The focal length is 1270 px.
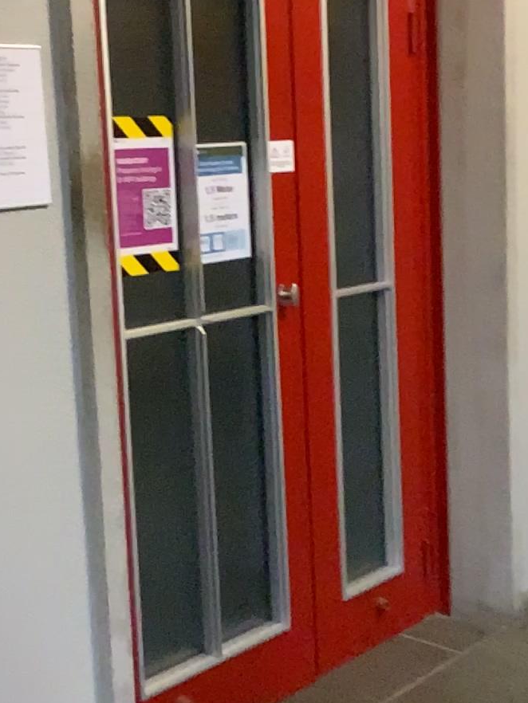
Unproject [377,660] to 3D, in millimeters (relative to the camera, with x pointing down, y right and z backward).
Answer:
(878, 325, -3634)

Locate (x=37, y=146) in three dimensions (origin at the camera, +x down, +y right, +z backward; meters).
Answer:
(-0.39, -0.43, -2.38)

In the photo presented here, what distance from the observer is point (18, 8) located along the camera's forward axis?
233 centimetres

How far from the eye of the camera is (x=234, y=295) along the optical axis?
3169 mm

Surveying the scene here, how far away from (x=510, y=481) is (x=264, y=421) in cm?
92

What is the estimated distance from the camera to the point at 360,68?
355cm

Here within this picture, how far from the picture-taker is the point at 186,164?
309 cm

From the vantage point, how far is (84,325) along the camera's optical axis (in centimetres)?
245

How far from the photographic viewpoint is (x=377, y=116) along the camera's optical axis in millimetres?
3690

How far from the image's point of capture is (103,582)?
258 centimetres

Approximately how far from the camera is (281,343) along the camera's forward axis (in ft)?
10.9

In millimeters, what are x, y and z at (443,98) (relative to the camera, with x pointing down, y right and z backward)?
(-740, 525, -3673)

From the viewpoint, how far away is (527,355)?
12.5 ft
